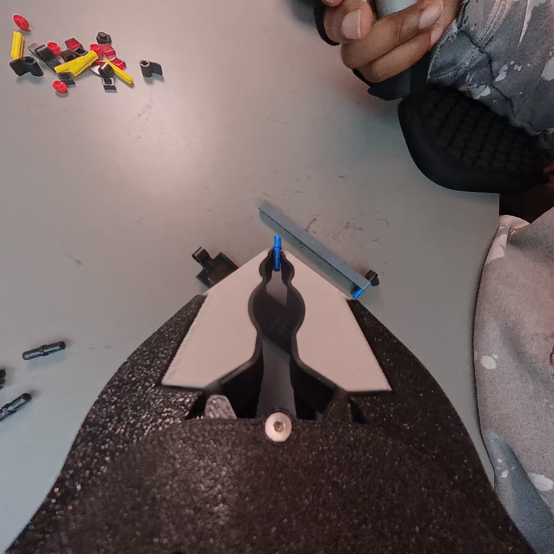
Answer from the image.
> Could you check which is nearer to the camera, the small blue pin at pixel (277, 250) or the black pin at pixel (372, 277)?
the small blue pin
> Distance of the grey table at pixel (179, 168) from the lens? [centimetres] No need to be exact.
approximately 17 cm
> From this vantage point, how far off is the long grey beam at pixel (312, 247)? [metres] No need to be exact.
approximately 0.18 m
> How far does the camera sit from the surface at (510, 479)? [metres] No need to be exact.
approximately 0.16 m
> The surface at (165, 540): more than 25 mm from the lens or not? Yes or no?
yes
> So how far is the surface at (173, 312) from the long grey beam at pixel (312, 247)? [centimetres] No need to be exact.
approximately 11 cm
